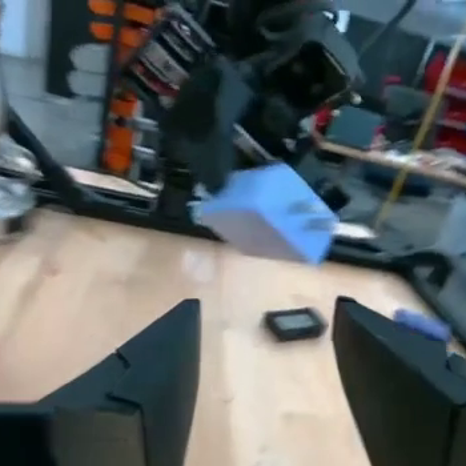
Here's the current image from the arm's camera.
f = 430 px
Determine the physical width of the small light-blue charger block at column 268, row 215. It's about 2.4 inches across.
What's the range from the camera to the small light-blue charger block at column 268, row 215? About 8.0 inches from the camera.
